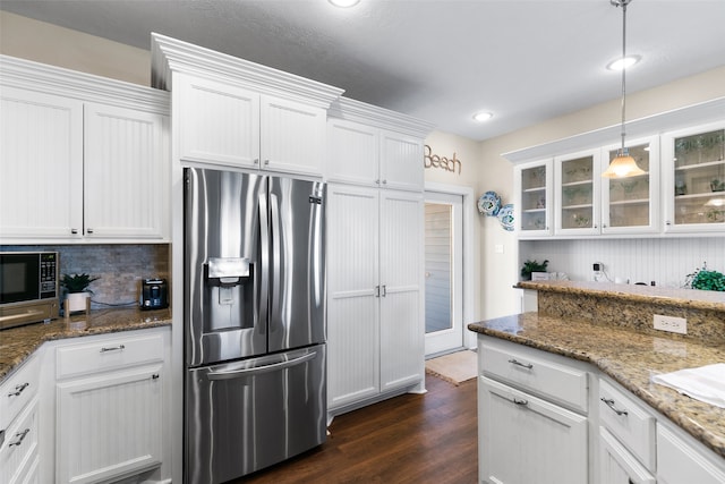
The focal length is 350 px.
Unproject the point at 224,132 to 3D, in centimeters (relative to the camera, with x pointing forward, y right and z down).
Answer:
(206, -81, -65)

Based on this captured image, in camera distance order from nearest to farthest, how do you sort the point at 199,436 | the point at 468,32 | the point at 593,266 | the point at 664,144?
the point at 199,436, the point at 468,32, the point at 664,144, the point at 593,266

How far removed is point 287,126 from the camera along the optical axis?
226cm

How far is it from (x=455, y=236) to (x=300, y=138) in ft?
8.95

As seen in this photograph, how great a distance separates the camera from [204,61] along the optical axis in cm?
196

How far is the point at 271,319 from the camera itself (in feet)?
6.75

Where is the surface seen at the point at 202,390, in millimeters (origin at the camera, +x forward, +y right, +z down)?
(1879, -863, 799)

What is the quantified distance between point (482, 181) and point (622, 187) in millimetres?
1691

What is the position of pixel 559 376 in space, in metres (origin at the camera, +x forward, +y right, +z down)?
(1.40, 0.79, 0.54)

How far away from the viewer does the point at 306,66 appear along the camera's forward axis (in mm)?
2715

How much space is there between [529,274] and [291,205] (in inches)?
114

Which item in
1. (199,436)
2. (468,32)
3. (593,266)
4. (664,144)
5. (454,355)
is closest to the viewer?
(199,436)

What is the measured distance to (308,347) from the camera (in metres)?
2.22

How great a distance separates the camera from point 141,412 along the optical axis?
1.87 meters

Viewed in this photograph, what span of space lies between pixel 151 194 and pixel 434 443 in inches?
97.5

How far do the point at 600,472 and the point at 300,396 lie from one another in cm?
155

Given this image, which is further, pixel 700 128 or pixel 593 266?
pixel 593 266

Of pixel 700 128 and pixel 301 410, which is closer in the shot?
pixel 301 410

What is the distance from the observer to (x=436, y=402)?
2986 mm

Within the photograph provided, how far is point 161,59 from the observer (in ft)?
6.64

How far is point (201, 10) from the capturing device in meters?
2.06

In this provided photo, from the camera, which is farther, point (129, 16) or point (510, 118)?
point (510, 118)

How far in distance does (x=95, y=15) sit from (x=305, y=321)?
224 centimetres
